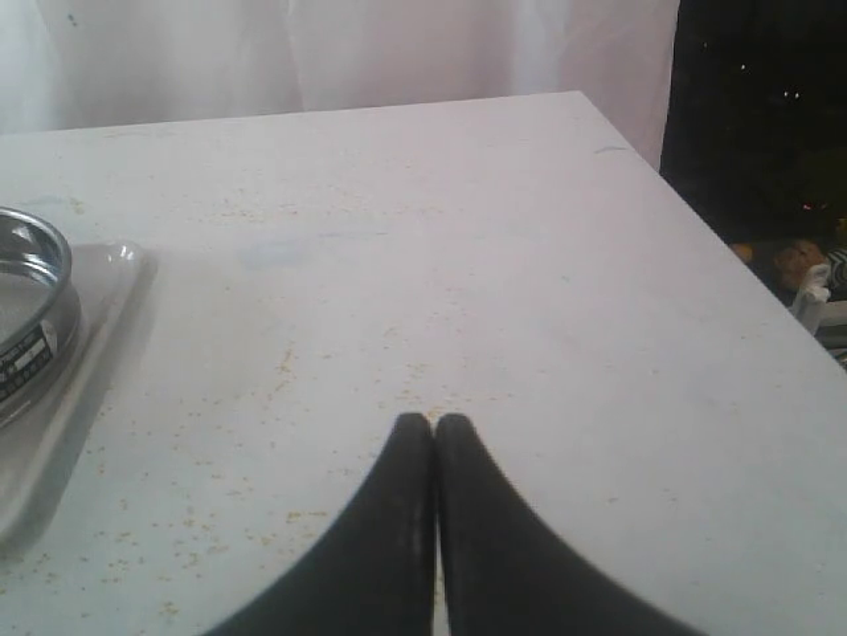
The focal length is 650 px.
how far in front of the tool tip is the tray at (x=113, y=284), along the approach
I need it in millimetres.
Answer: 318 mm
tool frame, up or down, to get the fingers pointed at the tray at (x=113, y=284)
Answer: down
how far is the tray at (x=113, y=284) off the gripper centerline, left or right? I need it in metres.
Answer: left: 0.206 m
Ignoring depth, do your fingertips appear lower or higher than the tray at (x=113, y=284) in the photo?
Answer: lower
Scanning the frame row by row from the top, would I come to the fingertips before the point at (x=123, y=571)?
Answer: yes
